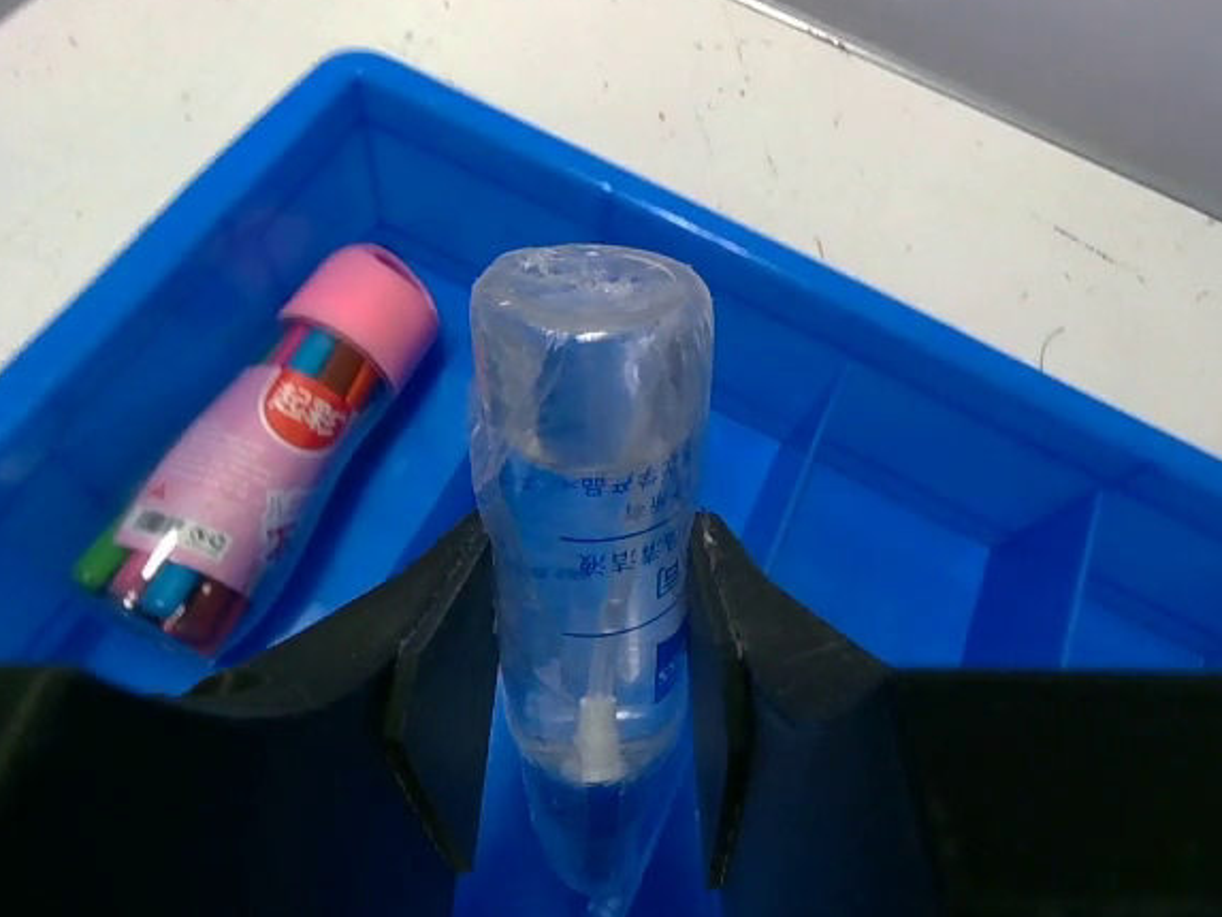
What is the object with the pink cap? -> It is a clear container of colored pens or markers.
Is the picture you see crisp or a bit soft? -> A bit soft
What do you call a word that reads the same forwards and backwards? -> A word that reads the same both ways is called a palindrome.
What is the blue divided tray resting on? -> A whitish, scuffed surface
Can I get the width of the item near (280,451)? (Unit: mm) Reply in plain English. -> That'd be about 39 mm.
